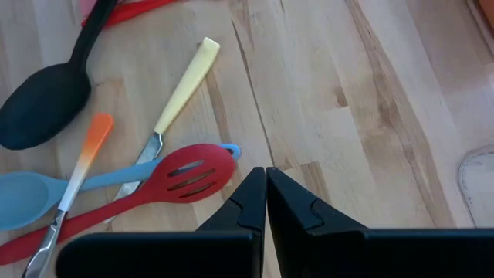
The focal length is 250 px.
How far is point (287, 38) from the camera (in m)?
0.262
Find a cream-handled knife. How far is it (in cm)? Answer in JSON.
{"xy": [203, 60], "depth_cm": 26.6}
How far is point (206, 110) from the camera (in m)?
0.262
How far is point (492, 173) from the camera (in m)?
0.227
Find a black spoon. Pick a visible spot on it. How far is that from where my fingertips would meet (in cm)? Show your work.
Where the fingertips would meet: pixel (270, 180), depth: about 10.9 cm
Black spoon: pixel (45, 103), depth: about 25.5 cm
Forward = object depth - fingertip depth = 25.5 - 10.9 = 14.6 cm
Right of the fingertips: about -21.6 cm
Down from the fingertips: about -5.3 cm
Straight-line distance = sqrt(forward^2 + right^2 + down^2) = sqrt(14.6^2 + (-21.6)^2 + (-5.3)^2) = 26.6 cm
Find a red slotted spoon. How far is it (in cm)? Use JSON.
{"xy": [181, 182], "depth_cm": 23.3}
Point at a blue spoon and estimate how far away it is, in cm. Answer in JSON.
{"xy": [32, 191], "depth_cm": 25.4}
